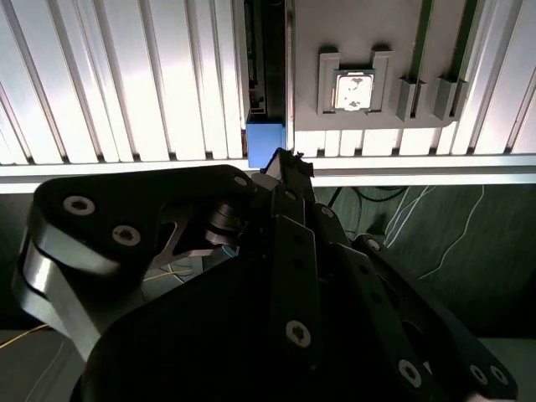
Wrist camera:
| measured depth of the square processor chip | 29.6 centimeters |
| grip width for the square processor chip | 3.4 centimeters |
